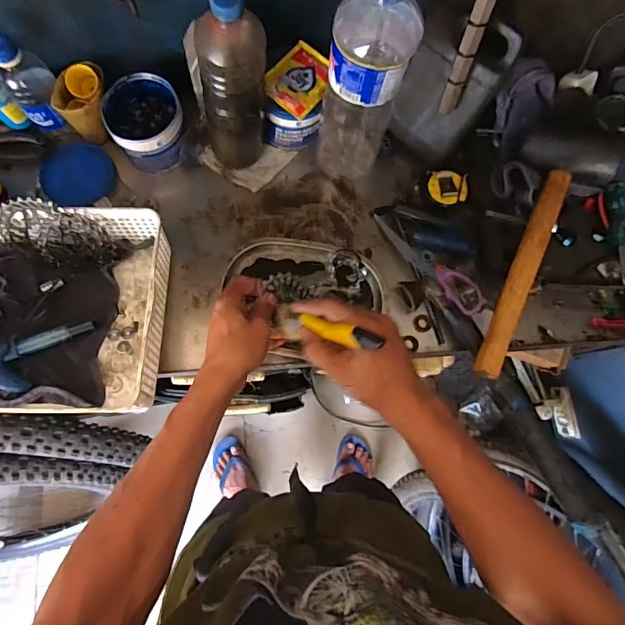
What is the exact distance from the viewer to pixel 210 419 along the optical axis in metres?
0.433

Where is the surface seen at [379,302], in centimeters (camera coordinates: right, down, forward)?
(8.7, -1.5, 61.2)

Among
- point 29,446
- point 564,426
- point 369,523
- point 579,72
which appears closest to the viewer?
point 369,523

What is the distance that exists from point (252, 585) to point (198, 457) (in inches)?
4.78

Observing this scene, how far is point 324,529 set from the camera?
0.485m

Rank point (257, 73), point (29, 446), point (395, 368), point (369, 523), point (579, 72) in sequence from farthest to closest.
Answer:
point (29, 446) > point (579, 72) > point (369, 523) > point (257, 73) > point (395, 368)

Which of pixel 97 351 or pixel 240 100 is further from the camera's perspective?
pixel 97 351

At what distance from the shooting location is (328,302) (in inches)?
17.94

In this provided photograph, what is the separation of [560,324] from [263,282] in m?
0.405

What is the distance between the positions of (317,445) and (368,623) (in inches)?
42.98

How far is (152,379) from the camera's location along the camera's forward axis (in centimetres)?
52.7

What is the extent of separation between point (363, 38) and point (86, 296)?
0.451 m

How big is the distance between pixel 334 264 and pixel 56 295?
368 millimetres

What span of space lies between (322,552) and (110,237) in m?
0.439

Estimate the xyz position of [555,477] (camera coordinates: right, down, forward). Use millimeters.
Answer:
(270, 183, 542)

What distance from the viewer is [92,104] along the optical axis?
1.837 feet

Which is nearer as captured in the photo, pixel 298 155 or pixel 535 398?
pixel 298 155

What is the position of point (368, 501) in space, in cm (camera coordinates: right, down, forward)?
(7.1, 24.3, 61.3)

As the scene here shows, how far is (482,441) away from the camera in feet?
3.683

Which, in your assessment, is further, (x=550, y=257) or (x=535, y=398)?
(x=535, y=398)

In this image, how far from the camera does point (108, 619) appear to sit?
348mm

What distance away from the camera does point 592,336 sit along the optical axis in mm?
623

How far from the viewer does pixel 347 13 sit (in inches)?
16.65
